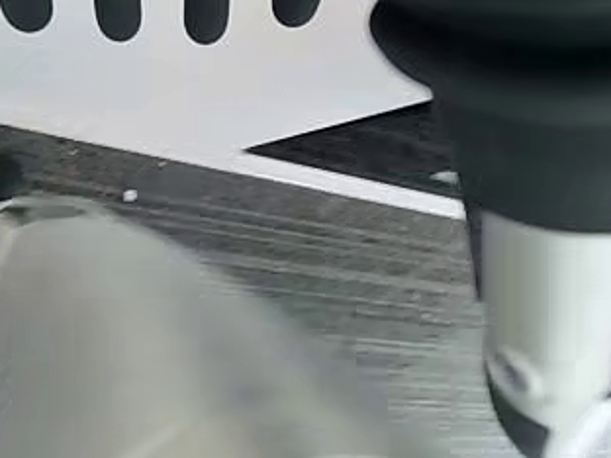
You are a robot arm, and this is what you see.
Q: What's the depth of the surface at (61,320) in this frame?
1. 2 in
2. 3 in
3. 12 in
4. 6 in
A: 4. 6 in
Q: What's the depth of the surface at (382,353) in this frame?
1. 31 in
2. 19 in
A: 1. 31 in
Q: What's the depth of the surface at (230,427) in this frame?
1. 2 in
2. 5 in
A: 2. 5 in
